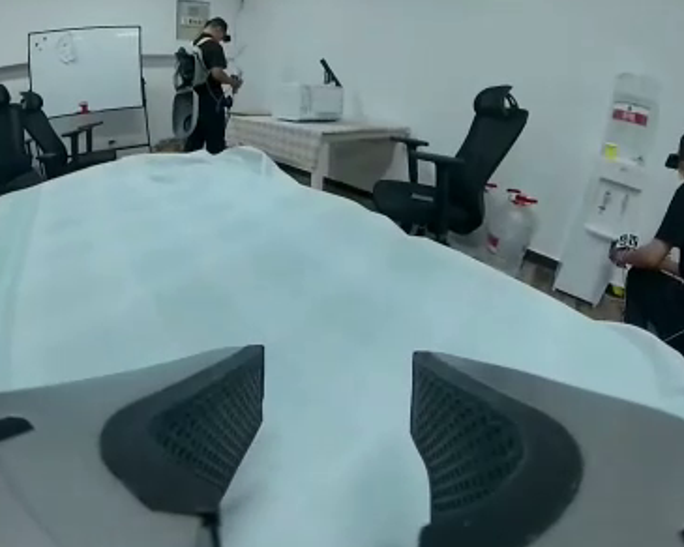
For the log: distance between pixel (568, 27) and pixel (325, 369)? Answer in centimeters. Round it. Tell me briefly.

A string stretched from pixel (568, 27) to pixel (325, 369) would measure 213 centimeters.

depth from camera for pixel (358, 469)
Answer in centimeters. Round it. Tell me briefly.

Measured from the camera, pixel (358, 469) is 14 centimeters away.

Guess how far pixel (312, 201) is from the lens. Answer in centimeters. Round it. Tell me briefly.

The distance between the lens and pixel (312, 201) is 38 centimeters.

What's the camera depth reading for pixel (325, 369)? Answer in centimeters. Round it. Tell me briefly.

Along the camera's viewing axis, pixel (325, 369) is 19 centimeters out.

